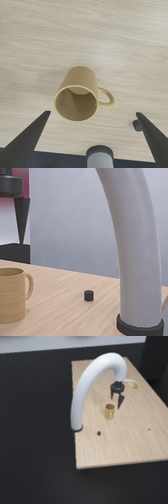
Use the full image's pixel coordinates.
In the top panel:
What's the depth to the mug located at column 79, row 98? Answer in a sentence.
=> From the viewpoint of this photo, the mug located at column 79, row 98 is 28.2 cm away.
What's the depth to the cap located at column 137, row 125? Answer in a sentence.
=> From the viewpoint of this photo, the cap located at column 137, row 125 is 30.8 cm away.
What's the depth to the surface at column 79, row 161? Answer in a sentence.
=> From the viewpoint of this photo, the surface at column 79, row 161 is 173.1 cm away.
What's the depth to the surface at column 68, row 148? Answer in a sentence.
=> From the viewpoint of this photo, the surface at column 68, row 148 is 39.2 cm away.
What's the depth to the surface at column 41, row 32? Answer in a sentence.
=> From the viewpoint of this photo, the surface at column 41, row 32 is 24.3 cm away.
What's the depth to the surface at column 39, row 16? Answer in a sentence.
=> From the viewpoint of this photo, the surface at column 39, row 16 is 23.1 cm away.
